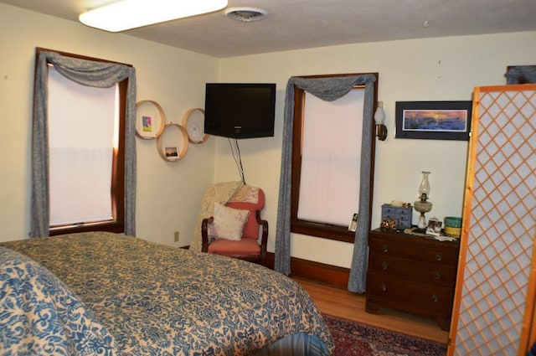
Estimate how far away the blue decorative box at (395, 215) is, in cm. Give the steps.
Endpoints: (381, 216), (412, 216)
Actual size ≈ 29.5 cm
Apparent size = 412 - 381 = 31 px
Focal length ≈ 420 px
Depth = focal length * actual size / apparent size = 420 * 29.5 / 31 = 399.7 cm
